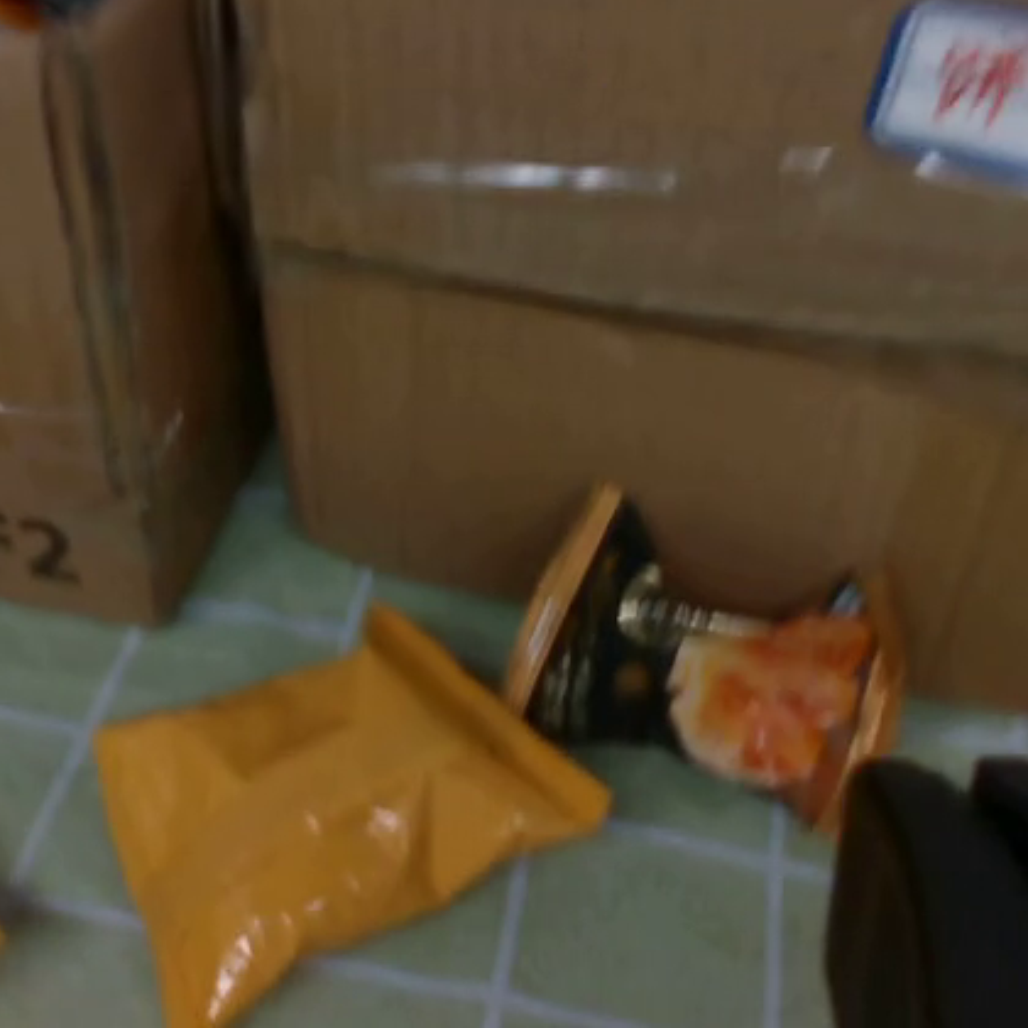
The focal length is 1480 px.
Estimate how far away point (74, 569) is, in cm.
33.3
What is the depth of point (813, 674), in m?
0.30
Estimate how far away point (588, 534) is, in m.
0.31
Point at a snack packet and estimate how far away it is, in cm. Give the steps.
Pixel: (299, 813)
Opposite edges: (134, 892), (497, 700)
Size in the image = √((497 − 134)² + (892 − 700)²) = 411 px
Physical size ≈ 8.0 cm
Distance from the camera = focal length × physical size / size in the image = 1480 × 8.0 / 411 = 28.8 cm
